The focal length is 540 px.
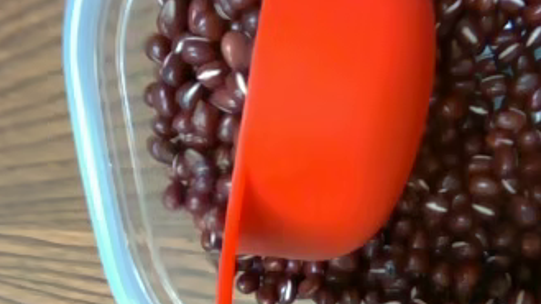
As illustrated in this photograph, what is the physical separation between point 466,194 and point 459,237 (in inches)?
0.40

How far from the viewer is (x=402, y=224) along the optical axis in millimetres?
130

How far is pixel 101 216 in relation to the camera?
117mm

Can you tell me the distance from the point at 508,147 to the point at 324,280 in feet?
0.172

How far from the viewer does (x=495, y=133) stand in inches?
4.86

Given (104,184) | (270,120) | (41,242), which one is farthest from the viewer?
(41,242)

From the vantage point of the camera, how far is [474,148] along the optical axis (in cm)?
12.6

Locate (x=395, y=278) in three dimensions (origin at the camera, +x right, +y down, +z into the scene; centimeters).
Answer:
(3.0, 3.1, 13.0)

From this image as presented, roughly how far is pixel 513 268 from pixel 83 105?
10.2 centimetres

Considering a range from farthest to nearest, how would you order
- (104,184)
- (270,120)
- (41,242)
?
1. (41,242)
2. (104,184)
3. (270,120)

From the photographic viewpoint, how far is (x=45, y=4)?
8.23 inches

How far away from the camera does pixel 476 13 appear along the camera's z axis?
0.121 metres

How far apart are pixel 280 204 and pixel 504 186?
0.191ft

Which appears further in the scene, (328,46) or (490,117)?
(490,117)

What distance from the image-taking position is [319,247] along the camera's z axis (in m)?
0.101

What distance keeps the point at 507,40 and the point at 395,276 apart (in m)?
0.058

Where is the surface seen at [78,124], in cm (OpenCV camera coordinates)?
(-4.2, -0.6, 11.4)

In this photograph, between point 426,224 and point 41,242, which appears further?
point 41,242

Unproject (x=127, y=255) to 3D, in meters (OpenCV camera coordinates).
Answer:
(-0.033, 0.024, 0.119)

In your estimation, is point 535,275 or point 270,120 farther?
point 535,275

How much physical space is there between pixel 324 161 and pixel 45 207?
174 mm

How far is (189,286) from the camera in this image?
200mm

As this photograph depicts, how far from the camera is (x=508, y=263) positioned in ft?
0.405
